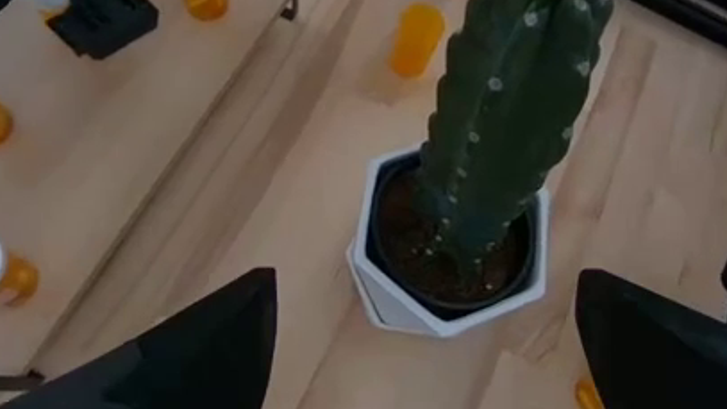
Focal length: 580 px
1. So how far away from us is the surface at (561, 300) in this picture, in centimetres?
53.1
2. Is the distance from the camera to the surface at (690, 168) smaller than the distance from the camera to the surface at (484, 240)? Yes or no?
no
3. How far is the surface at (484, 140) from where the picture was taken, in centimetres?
24.0
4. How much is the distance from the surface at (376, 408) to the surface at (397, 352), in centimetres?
4.9
